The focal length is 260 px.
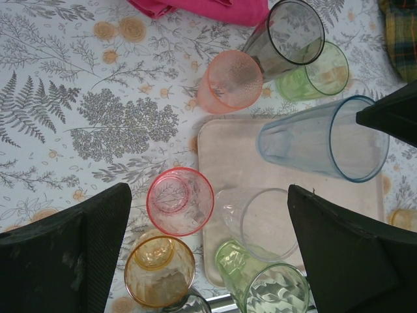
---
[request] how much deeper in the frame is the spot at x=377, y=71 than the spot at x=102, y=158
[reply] 166 millimeters
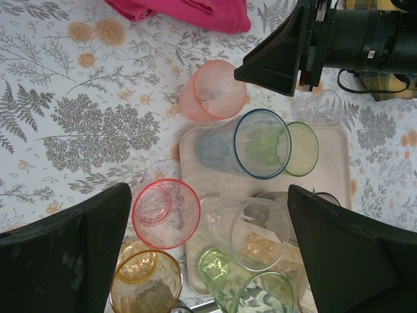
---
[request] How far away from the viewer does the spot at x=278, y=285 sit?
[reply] 305 millimeters
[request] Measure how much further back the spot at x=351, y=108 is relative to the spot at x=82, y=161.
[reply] 231 millimeters
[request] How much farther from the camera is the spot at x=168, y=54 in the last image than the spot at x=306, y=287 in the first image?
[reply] 108 millimeters
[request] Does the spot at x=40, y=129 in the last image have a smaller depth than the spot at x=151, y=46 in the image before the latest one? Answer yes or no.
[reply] yes
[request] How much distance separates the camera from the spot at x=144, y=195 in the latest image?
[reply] 378 millimeters
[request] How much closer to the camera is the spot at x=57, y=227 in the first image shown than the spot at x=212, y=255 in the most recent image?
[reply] 314 millimeters
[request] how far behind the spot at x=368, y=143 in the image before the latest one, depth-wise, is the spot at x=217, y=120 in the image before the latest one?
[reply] 151 millimeters
